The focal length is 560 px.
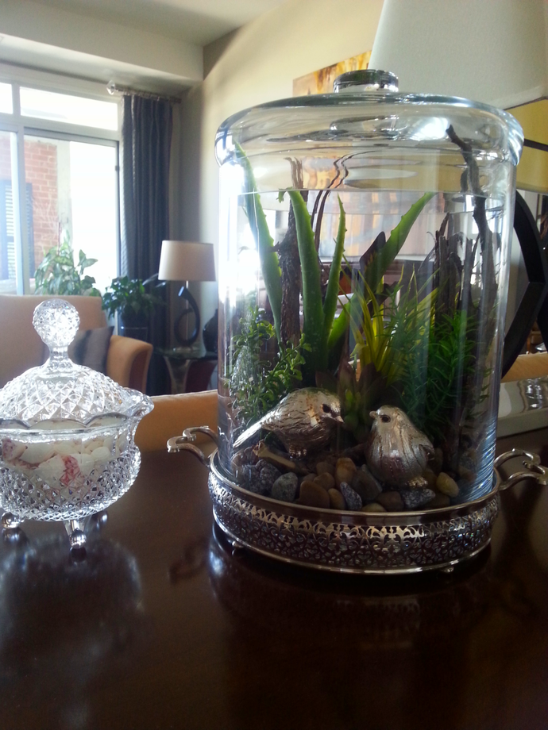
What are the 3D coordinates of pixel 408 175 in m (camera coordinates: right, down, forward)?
(0.12, -0.17, 0.49)

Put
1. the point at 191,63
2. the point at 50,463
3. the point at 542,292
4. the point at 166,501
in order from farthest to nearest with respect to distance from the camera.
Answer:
the point at 191,63
the point at 542,292
the point at 166,501
the point at 50,463

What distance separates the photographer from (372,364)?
464mm

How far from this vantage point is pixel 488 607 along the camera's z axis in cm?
41

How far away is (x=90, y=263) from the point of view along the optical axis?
396 centimetres

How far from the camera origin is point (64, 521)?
51cm

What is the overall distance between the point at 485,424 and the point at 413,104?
287 millimetres

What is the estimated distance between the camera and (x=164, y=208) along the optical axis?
4273mm

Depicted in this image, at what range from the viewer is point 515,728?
11.8 inches

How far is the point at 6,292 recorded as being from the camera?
13.1 ft

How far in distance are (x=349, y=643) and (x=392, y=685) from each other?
4cm

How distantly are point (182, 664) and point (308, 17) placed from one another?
10.8ft

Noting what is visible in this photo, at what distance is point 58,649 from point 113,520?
0.64 ft

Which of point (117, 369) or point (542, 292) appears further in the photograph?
point (117, 369)

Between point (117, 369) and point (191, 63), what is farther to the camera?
point (191, 63)

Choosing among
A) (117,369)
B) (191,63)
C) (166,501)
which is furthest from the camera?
(191,63)

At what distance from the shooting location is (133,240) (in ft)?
13.7

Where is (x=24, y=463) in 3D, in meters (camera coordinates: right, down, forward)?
(-0.21, 0.08, 0.46)

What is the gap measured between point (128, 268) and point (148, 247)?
0.25 metres

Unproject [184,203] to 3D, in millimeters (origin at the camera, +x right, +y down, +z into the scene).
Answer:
(-697, -1262, 4344)

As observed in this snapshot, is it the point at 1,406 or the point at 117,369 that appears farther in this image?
the point at 117,369

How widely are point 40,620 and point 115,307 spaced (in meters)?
3.46

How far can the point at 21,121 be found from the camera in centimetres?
378
